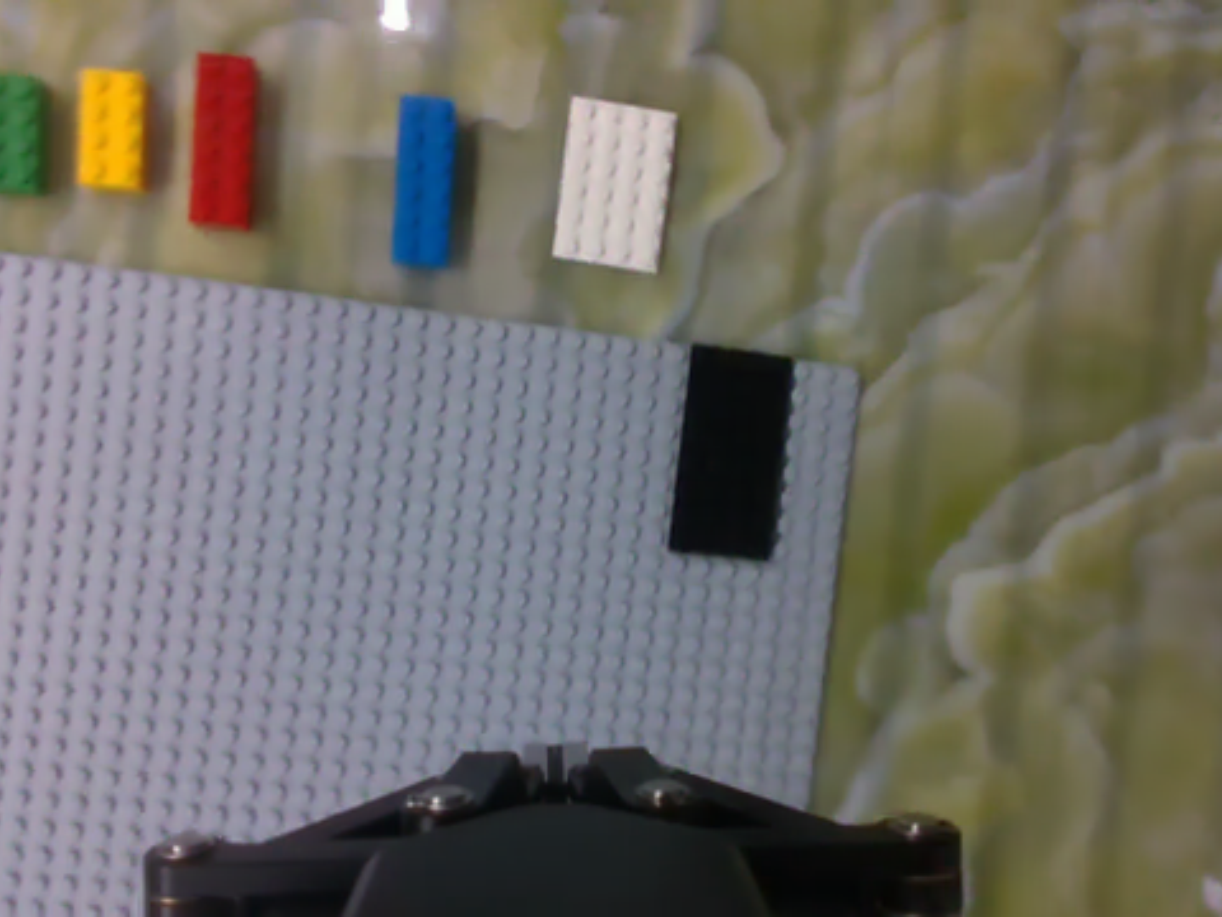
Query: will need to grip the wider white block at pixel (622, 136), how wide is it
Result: 1.2 inches.
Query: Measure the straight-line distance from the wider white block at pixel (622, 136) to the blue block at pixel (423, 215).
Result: 2.6 inches.
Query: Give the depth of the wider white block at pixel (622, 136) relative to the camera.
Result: 13.7 inches.
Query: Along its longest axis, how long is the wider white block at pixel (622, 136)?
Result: 1.9 inches.
